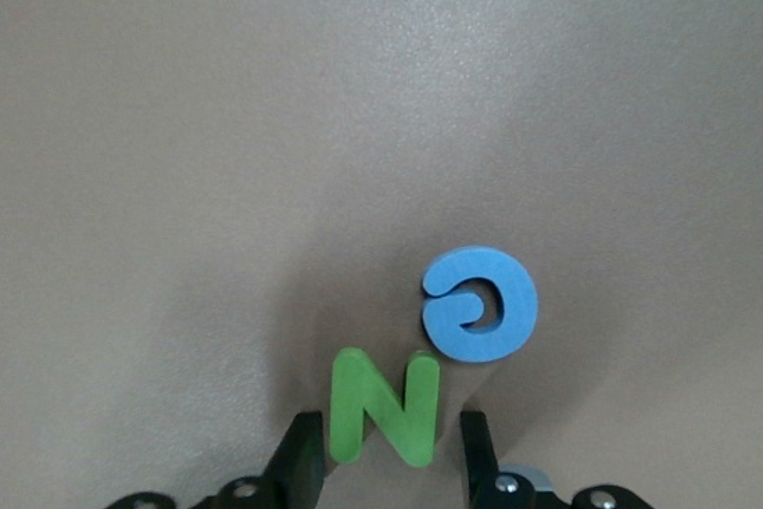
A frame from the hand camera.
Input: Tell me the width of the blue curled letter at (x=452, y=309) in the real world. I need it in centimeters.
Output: About 3.0 centimeters.
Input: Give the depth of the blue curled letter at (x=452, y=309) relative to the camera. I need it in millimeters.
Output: About 143 millimeters.
